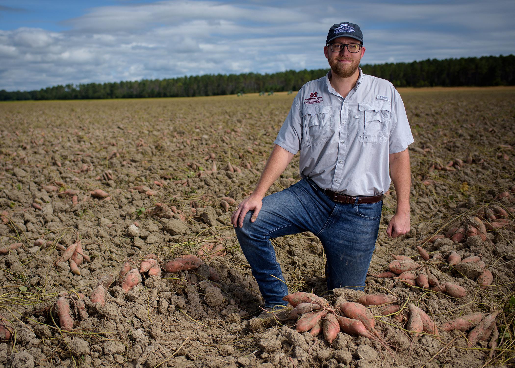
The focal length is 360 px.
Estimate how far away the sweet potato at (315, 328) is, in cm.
223.4
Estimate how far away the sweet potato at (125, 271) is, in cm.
310.9
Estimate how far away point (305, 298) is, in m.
2.510
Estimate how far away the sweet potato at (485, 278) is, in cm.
295.9
